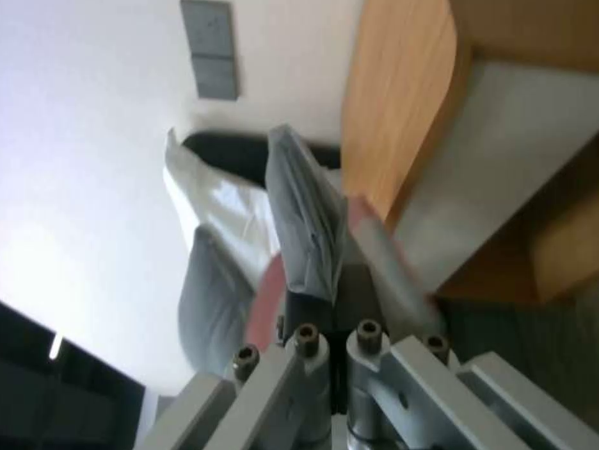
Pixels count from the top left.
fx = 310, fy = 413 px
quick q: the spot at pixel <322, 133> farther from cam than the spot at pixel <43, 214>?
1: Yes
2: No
2
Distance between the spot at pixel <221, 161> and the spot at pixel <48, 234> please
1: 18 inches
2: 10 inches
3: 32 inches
3
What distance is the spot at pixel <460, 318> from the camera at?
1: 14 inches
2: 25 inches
2
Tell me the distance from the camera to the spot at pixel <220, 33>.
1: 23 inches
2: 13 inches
1
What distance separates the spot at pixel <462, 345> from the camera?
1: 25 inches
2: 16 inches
1
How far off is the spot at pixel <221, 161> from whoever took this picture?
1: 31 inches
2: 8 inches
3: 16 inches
1
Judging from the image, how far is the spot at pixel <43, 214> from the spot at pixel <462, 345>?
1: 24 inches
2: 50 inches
2
